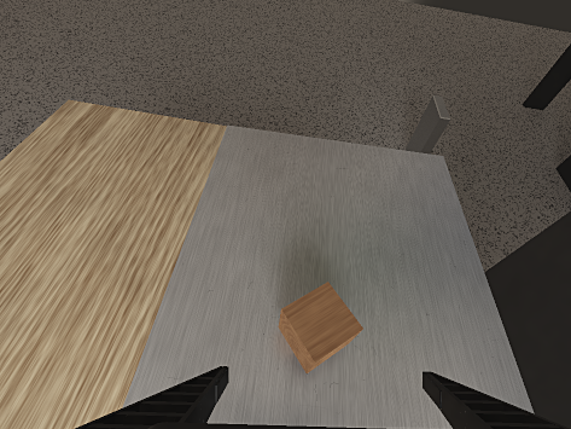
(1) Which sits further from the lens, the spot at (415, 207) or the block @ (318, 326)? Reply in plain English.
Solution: The spot at (415, 207) is farther.
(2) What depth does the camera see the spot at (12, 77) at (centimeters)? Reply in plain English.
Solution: Estimated at 185.8 cm.
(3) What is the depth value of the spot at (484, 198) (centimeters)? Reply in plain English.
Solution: About 150.5 cm from the camera.
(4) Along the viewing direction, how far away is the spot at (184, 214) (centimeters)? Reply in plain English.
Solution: I'd estimate 36.4 cm.
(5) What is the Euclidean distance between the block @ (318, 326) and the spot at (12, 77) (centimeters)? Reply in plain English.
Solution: Straight line: 249.6 cm.
